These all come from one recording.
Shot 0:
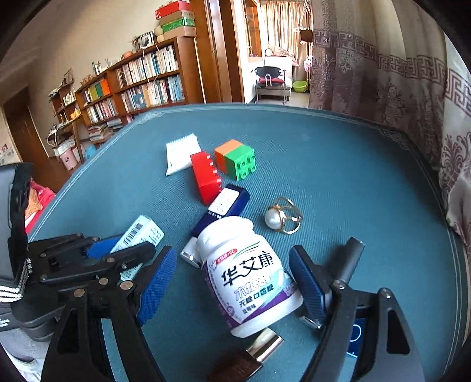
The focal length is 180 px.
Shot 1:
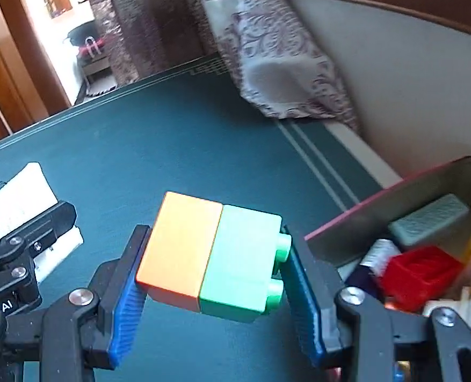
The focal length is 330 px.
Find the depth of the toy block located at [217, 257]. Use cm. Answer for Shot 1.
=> 9.4cm
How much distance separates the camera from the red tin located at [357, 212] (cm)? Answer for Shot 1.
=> 20.4cm
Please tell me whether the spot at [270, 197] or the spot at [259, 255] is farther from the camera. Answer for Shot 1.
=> the spot at [270, 197]
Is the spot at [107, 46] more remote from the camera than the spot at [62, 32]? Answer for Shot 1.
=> no
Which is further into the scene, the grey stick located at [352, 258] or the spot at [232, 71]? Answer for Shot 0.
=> the spot at [232, 71]
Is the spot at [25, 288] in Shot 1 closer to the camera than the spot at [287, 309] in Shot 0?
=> no
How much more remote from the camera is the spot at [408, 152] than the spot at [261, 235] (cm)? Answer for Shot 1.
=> 20.1cm
